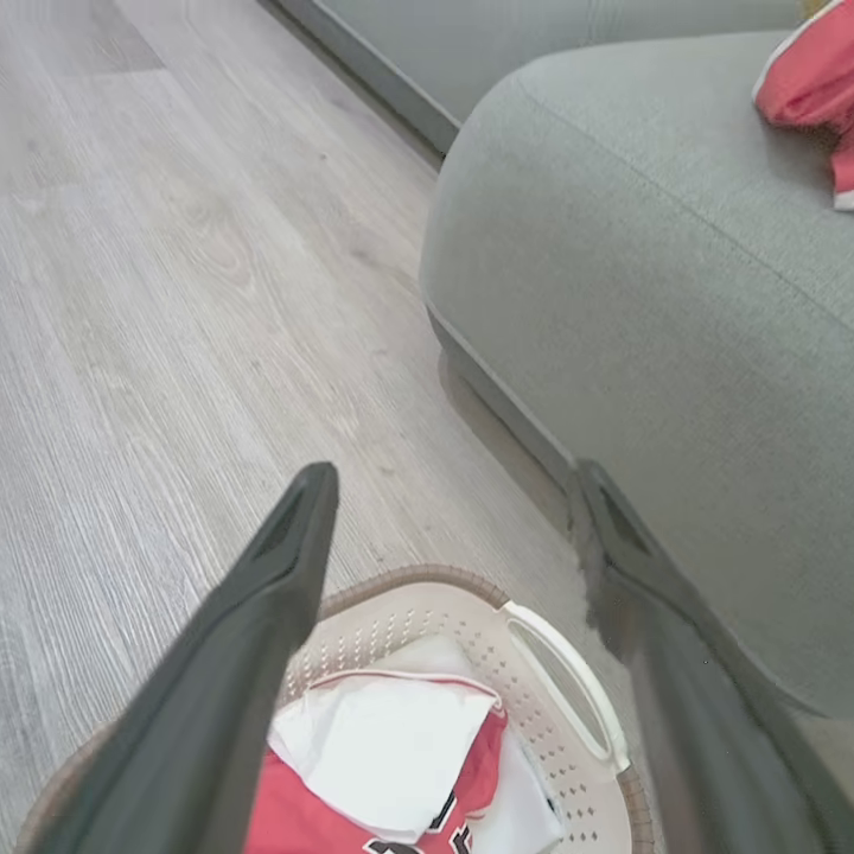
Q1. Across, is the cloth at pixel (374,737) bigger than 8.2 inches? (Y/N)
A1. N

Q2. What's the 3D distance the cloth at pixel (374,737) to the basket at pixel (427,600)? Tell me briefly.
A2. My estimate is 3.4 inches.

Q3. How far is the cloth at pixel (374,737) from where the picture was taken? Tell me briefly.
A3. It's 14.0 inches away.

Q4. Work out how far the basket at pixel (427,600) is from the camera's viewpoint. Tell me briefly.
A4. I'd say 15.3 inches.

